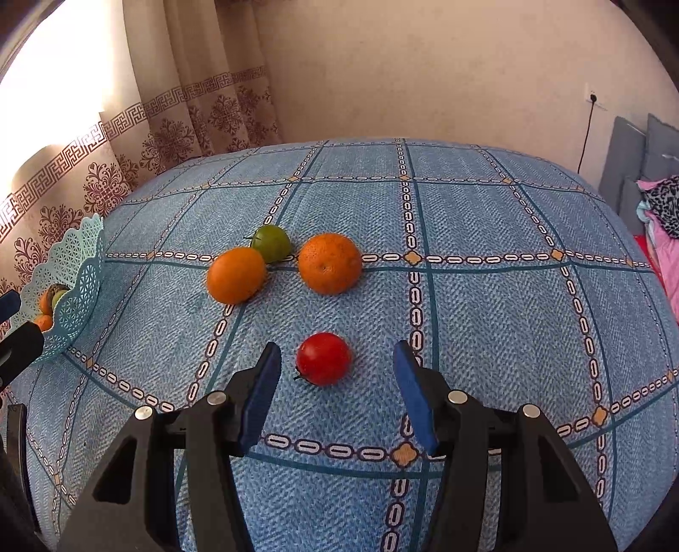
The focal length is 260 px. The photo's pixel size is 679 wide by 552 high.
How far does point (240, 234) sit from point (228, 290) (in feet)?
0.28

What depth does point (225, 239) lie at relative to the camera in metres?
0.23

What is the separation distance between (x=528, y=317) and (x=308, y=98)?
3.725 feet

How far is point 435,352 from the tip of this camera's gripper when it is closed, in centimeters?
5.5

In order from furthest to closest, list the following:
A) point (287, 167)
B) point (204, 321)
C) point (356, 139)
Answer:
point (356, 139)
point (287, 167)
point (204, 321)

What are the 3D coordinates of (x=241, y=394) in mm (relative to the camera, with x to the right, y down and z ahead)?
(-32, 39, 78)

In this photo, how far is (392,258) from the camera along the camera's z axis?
0.604ft

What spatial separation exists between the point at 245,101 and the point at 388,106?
58.4 centimetres

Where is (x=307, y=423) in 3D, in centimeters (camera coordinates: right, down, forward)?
(-1.5, 7.3, 11.9)

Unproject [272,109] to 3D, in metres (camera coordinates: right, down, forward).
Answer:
(-0.276, -0.733, 0.927)

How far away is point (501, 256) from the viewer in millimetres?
170

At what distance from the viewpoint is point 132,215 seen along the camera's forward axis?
0.30m

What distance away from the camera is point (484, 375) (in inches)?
4.76

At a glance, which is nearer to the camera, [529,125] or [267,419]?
[267,419]

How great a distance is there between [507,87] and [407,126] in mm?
502

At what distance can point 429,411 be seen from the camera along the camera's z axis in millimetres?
71

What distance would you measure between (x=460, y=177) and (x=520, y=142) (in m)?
1.01

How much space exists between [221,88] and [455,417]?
893 mm

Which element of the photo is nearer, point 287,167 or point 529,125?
point 287,167

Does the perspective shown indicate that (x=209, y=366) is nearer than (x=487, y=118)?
Yes

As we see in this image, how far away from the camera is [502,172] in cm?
25.9

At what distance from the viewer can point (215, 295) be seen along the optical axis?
0.16 meters

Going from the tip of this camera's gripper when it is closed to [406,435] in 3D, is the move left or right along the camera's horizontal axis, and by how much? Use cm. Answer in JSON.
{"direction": "right", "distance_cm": 3.3}

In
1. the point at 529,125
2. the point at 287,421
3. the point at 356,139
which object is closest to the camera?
the point at 287,421

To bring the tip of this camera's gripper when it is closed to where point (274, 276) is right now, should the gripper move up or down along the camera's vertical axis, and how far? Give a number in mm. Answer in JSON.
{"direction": "up", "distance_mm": 39}

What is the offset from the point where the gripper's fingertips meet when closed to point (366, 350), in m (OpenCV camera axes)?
(0.016, 0.003, 0.014)

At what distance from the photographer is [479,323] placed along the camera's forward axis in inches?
5.59
